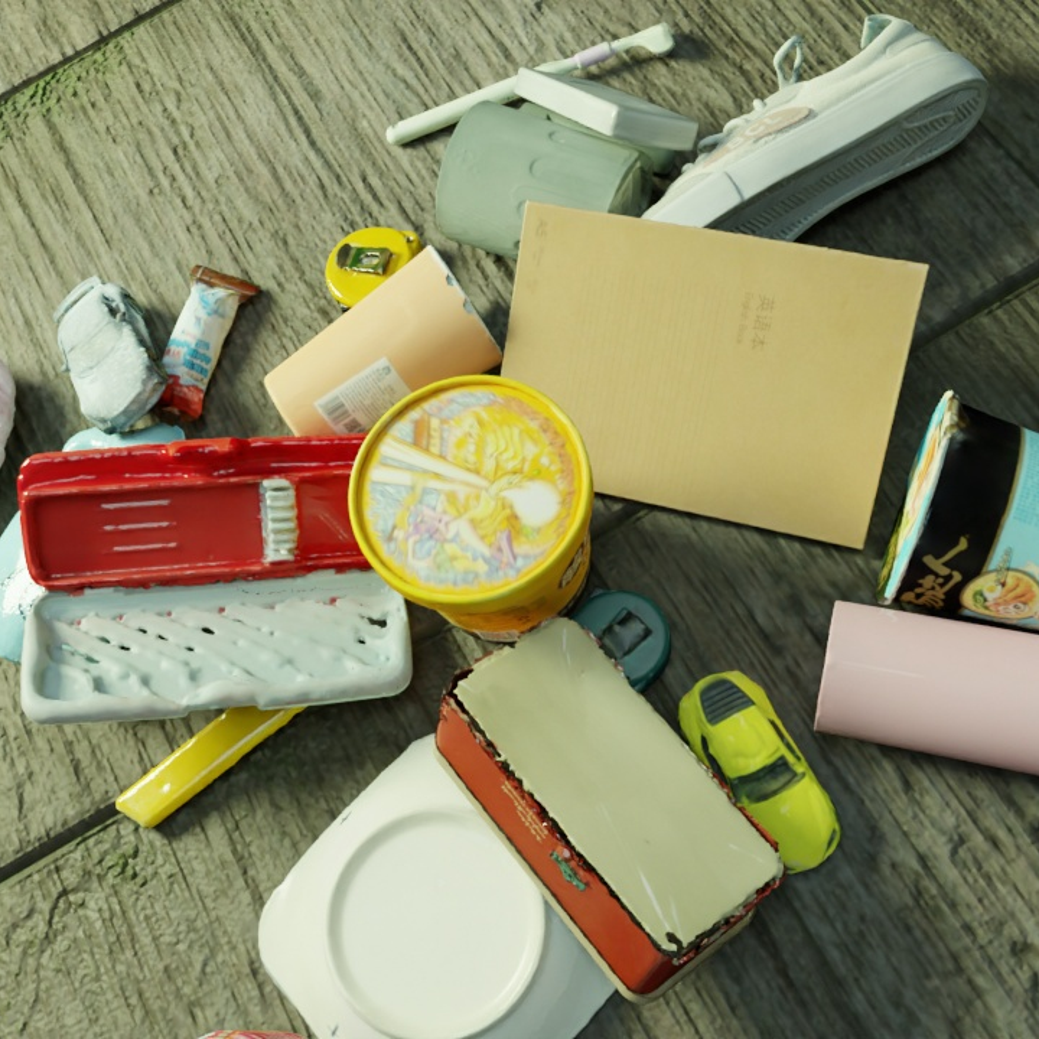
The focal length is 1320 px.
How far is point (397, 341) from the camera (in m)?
0.717
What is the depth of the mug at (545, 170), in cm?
77.9
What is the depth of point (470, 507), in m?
0.623
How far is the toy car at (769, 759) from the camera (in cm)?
65.1
